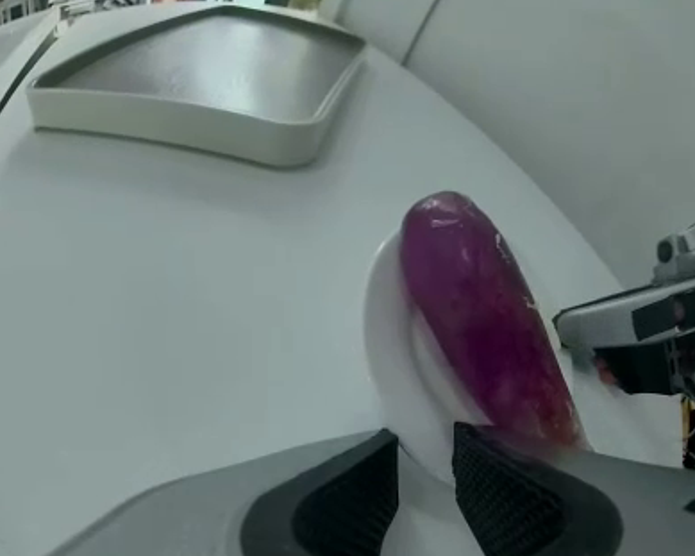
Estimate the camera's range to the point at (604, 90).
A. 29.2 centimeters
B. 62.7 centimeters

A

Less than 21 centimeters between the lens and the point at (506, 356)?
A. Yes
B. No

A

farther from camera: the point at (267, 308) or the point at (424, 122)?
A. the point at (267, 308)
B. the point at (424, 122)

B

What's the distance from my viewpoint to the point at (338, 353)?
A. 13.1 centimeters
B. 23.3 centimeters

A

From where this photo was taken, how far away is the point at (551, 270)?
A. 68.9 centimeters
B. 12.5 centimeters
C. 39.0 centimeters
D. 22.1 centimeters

D

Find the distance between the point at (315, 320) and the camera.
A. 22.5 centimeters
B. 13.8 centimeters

B

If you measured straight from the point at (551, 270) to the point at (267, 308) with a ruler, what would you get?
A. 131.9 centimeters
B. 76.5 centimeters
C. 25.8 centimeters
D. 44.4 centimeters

C

